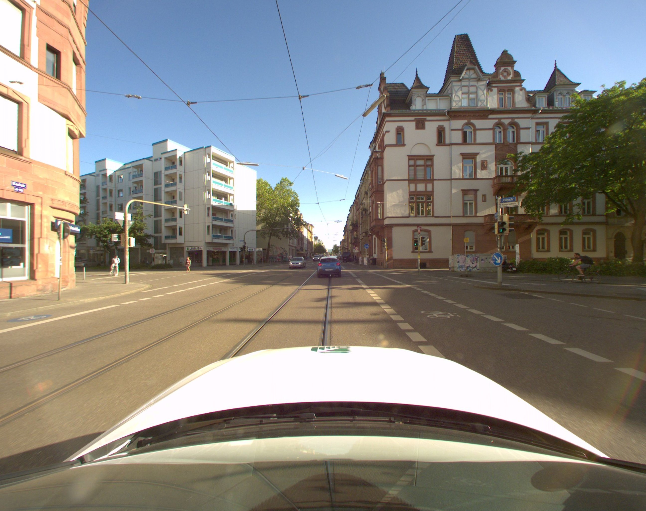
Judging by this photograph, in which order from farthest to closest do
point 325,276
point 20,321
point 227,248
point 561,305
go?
point 227,248 > point 325,276 > point 561,305 > point 20,321

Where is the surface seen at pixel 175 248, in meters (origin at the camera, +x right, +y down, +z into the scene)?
(-25.22, -0.96, 40.01)

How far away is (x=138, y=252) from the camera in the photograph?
1731 inches

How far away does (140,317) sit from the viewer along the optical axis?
20.2ft

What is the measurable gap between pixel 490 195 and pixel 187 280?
98.0 feet

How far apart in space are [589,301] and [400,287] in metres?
6.02

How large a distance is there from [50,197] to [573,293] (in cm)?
2073

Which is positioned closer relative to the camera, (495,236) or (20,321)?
(20,321)

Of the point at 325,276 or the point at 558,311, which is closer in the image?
the point at 558,311

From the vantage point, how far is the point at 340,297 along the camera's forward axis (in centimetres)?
880

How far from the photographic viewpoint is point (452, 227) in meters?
26.3

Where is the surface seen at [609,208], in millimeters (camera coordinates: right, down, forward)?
(30184, -4834, 25877)

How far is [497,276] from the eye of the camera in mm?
17902

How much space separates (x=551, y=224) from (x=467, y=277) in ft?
53.6

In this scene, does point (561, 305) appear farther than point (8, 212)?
No

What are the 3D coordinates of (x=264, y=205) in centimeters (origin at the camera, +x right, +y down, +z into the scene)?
(-1333, -1006, 5105)

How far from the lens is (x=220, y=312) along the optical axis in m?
6.68

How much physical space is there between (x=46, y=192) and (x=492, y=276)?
82.9 ft

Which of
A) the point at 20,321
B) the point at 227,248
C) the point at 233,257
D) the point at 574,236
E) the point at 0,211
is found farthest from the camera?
the point at 233,257

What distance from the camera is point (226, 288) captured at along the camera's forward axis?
38.4 ft

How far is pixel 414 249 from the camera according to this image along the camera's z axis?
2644cm

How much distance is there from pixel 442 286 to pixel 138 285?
56.0 ft

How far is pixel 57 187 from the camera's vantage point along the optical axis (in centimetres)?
1000
